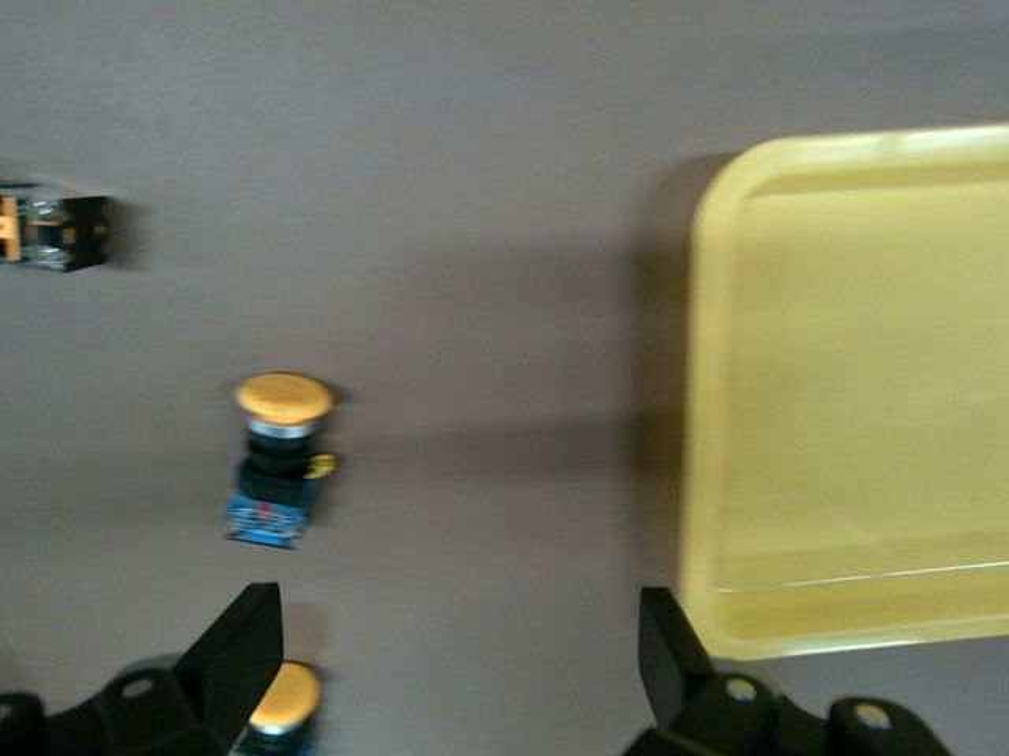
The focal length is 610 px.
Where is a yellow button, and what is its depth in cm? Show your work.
Position in the image: (278, 397)
Opposite edges: (237, 400), (333, 400)
Span in pixels = 333 - 237 = 96 px
Real span: about 4.1 cm
Depth = focal length * real span / span in pixels = 610 * 4.1 / 96 = 26.1 cm
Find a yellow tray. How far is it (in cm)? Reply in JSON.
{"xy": [845, 495], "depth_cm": 33.1}
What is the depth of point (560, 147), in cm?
26.6
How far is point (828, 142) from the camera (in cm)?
24.4
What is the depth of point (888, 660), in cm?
37.0
